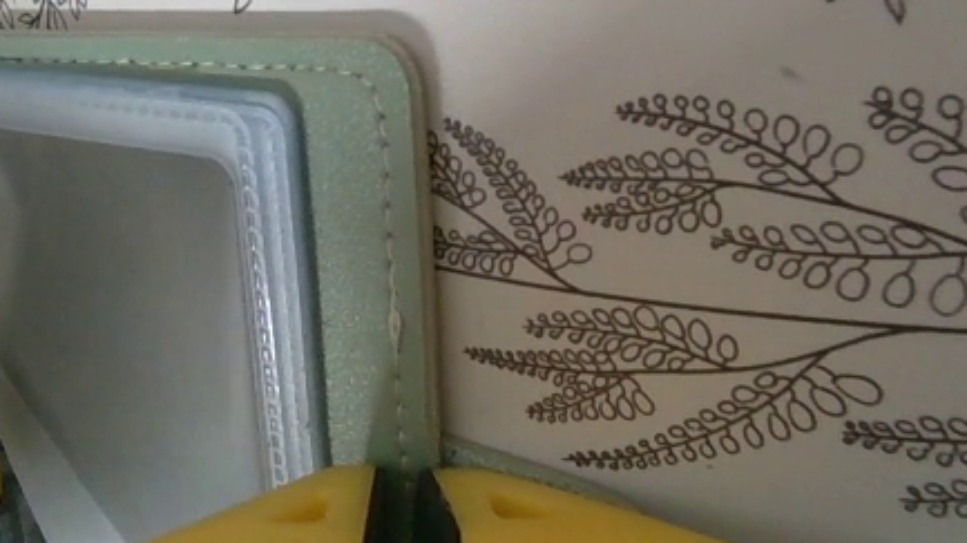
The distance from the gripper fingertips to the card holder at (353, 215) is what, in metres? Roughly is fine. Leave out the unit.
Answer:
0.03
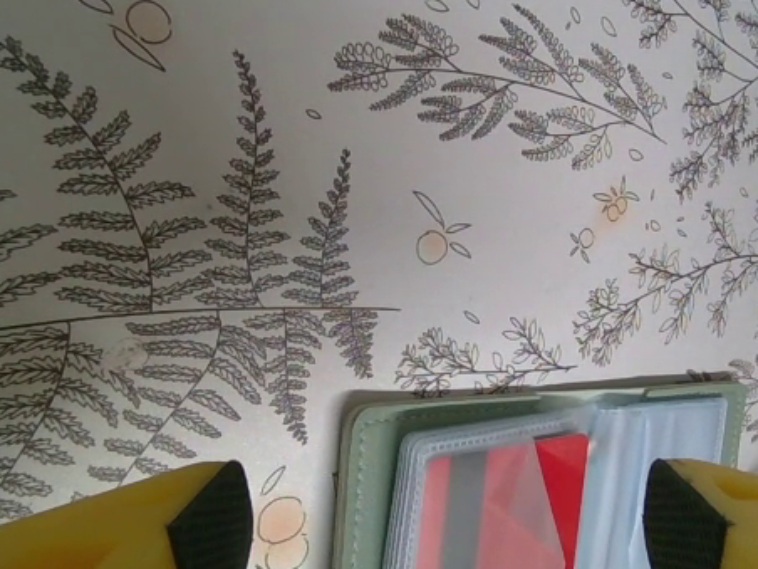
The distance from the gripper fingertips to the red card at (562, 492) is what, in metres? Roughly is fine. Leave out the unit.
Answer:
0.09
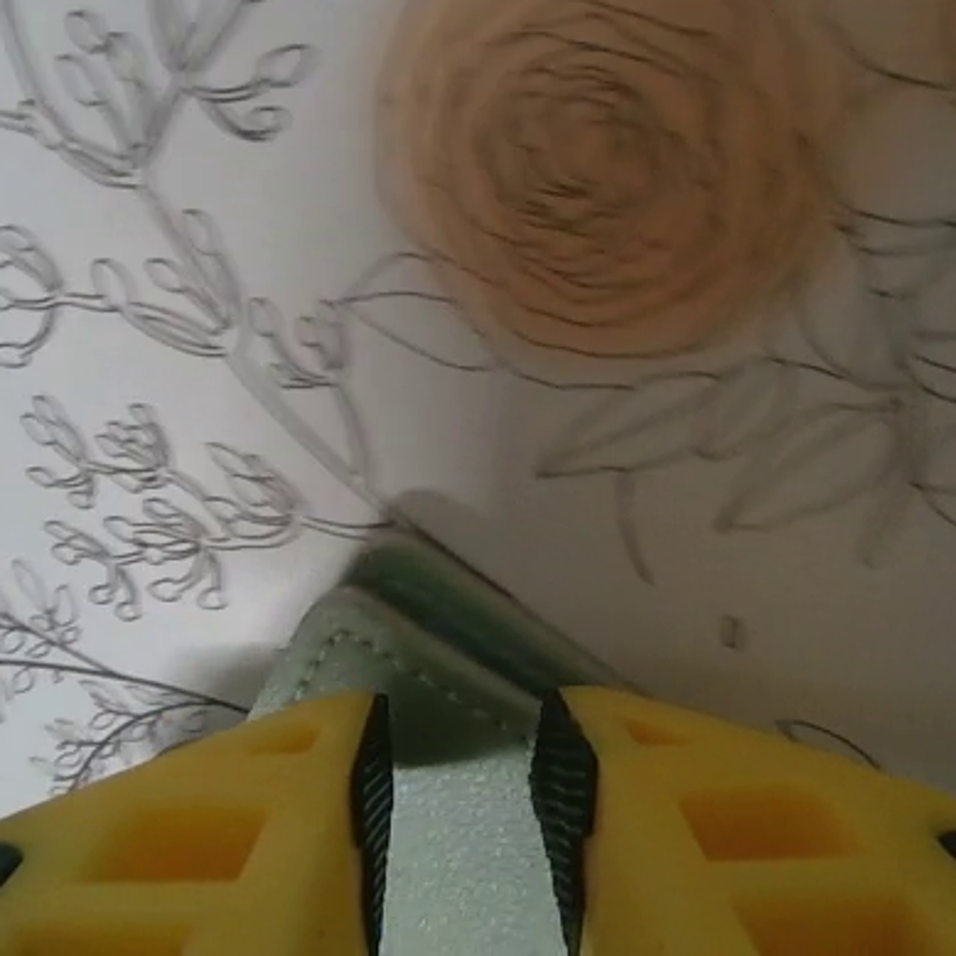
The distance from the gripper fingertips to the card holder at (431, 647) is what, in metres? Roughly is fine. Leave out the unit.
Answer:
0.01
